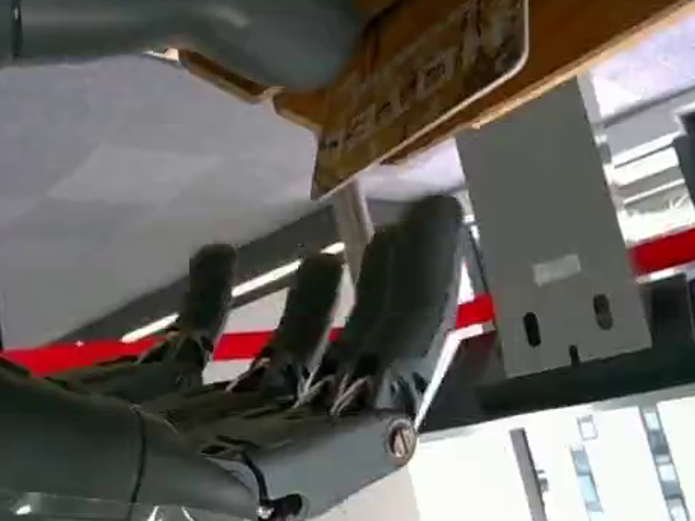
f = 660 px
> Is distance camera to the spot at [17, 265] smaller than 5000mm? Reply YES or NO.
YES
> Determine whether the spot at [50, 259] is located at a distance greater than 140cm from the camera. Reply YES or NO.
YES
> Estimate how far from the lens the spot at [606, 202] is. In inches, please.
36.3in
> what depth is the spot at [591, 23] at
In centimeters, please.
13.2cm
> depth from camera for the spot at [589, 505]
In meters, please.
3.830m
